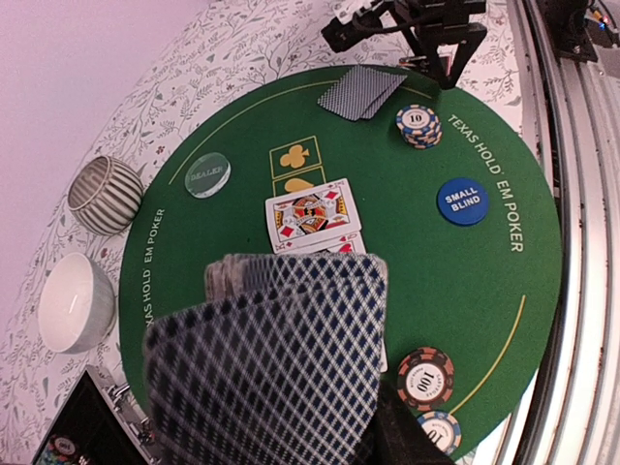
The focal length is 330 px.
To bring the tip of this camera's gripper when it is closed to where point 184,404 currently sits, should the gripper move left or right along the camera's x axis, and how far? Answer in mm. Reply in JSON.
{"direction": "left", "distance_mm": 19}

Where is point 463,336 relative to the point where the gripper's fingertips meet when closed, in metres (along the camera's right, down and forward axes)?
(0.120, 0.032, 0.132)

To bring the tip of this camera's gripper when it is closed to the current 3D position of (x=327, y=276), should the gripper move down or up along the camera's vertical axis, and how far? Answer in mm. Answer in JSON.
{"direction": "up", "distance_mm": 41}

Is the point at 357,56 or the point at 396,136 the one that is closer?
the point at 396,136

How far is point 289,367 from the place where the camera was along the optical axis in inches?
2.22

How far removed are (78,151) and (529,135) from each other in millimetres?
722

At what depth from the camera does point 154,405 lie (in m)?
0.04

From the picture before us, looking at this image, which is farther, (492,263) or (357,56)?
(357,56)

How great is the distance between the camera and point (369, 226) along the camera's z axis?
29.4cm

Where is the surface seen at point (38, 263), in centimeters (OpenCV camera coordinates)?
(-47.5, 6.2, 44.8)

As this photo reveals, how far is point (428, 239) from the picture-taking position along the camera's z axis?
270mm

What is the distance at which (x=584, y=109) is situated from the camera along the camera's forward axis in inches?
10.70

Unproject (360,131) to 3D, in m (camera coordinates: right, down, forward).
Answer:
(0.058, -0.105, 0.345)

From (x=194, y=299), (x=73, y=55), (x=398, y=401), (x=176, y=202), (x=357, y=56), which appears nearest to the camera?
(x=398, y=401)

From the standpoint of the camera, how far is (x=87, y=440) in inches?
10.19

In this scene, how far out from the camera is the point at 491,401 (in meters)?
0.20

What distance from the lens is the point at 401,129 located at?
0.30m

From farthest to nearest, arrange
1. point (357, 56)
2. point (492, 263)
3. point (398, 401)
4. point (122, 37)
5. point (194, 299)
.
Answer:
point (122, 37)
point (357, 56)
point (194, 299)
point (492, 263)
point (398, 401)

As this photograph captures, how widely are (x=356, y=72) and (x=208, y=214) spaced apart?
25.3 cm

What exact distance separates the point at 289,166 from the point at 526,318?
27.5cm

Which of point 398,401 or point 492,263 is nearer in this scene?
point 398,401

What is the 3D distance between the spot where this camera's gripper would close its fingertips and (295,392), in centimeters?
4.2

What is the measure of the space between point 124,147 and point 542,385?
63.6 cm

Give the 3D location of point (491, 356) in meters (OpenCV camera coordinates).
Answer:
(0.141, 0.098, 0.212)

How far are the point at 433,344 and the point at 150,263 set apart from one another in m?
0.31

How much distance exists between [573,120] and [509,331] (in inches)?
9.89

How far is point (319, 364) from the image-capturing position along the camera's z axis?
0.06m
